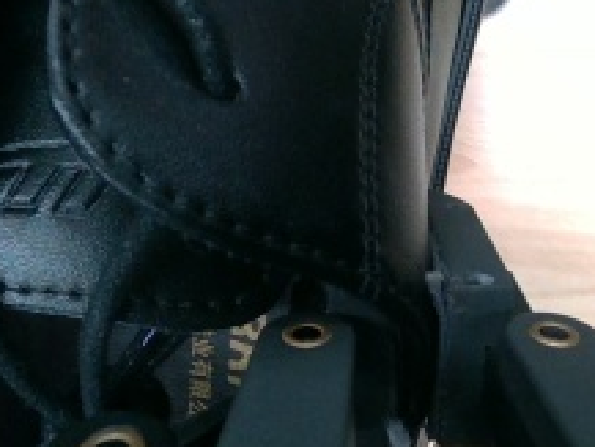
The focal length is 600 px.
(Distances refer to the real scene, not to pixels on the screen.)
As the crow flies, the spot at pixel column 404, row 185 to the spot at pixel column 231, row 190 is 26 mm.
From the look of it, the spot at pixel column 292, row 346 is 75 mm from the camera.
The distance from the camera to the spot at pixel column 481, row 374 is 80 mm.
